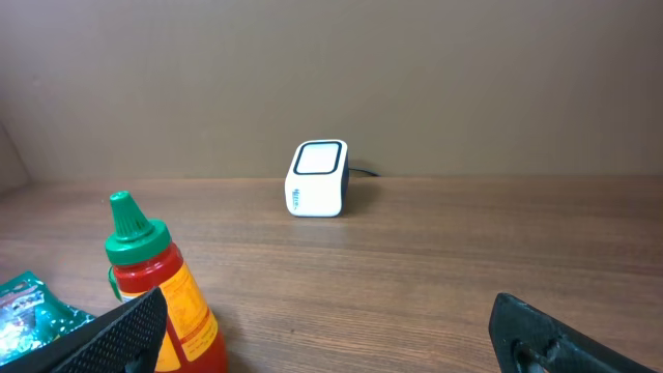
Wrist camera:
Suppose the picture is rotated 360 degrees. Which side of the gripper would the bottle near (143, 253) then be on, left or right? left
Knock the green packet near (37, 319) into the white cube scanner near (318, 174): which way does the white cube scanner near (318, 174) go on camera, left or right? right
Shove the white cube scanner near (318, 174) away from the green packet near (37, 319): does it go right or left in this picture? right
From the wrist camera's view, if the gripper slides right, is it moving toward or away from the bottle near (143, 253)? away from
